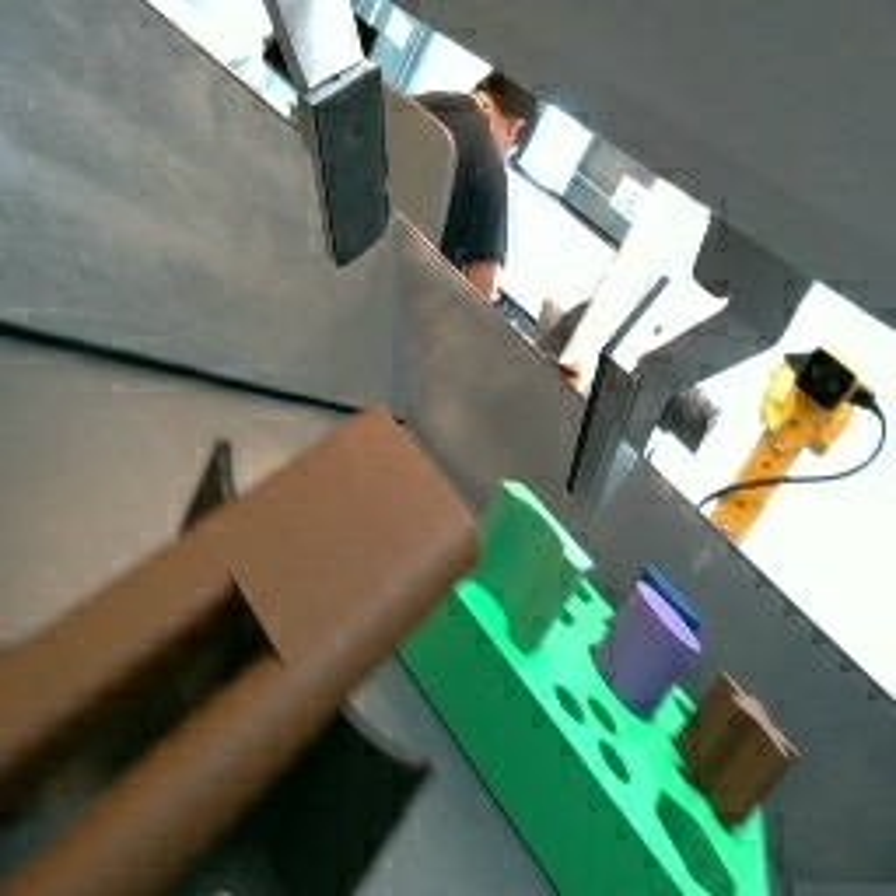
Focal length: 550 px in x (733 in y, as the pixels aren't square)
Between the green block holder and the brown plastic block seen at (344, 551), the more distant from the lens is the green block holder.
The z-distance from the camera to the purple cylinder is 35.0 cm.
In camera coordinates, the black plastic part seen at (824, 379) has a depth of 52.5 cm.
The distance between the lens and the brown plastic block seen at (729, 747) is 32.9 cm.
